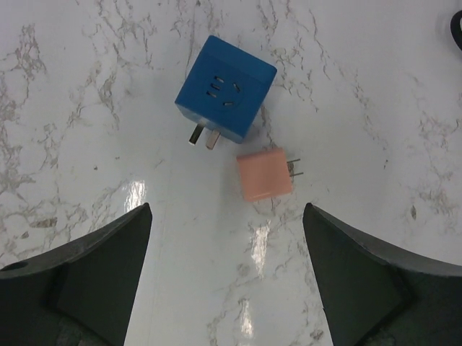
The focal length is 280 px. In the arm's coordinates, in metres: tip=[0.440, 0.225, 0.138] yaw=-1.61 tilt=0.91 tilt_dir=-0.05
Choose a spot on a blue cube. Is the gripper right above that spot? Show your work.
Blue cube: pixel (224, 91)
Where the gripper would land: (224, 200)
Offset right in the picture: about 0.000 m
Offset up in the picture: about 0.085 m
Picture right, in the arm's axes = (cos(yaw), sin(yaw)) = (cos(-1.61), sin(-1.61)) = (-0.039, -0.999)
Picture up, in the arm's axes = (-sin(yaw), cos(yaw)) = (0.999, -0.039)
Move = offset right * picture right + offset up * picture up = 0.000 * (-0.039, -0.999) + 0.085 * (0.999, -0.039) = (0.085, -0.003) m
Target = tip + move = (0.440, 0.225) + (0.085, -0.003) = (0.525, 0.222) m
Length of the move = sqrt(0.085^2 + (-0.003)^2) = 0.085 m
Lined up (within 0.02 m)? 0.085 >= 0.02, so no
